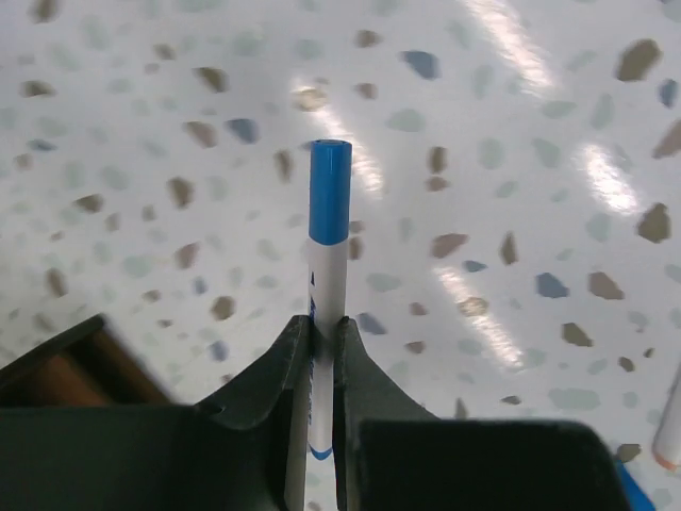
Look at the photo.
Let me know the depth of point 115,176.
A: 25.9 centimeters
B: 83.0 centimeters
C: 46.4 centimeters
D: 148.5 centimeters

A

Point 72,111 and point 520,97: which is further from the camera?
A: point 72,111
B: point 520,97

A

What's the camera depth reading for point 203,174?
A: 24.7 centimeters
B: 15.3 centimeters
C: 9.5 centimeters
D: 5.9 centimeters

A

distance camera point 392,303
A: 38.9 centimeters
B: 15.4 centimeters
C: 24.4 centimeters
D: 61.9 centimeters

C

